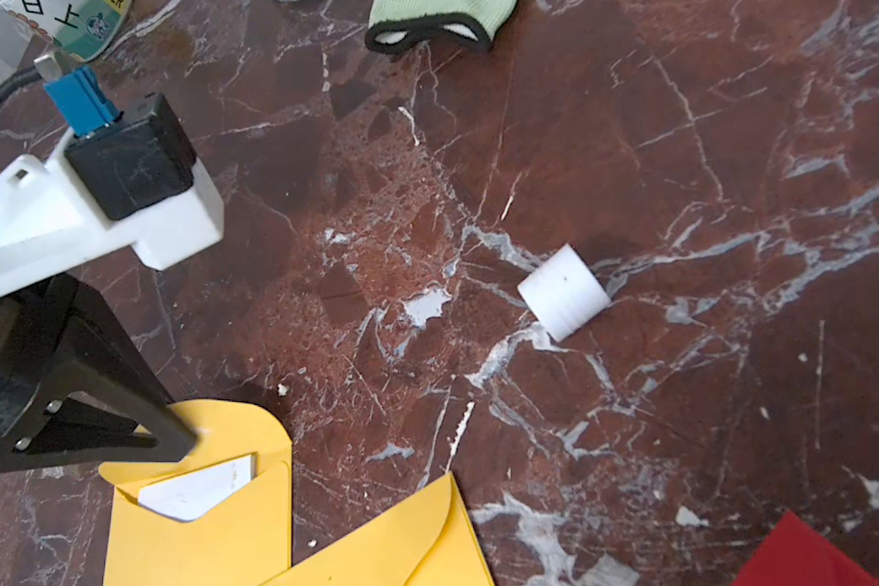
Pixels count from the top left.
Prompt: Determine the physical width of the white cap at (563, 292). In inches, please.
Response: 0.9 inches.

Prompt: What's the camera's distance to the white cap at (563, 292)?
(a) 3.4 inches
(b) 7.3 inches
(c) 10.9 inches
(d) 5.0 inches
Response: (b)

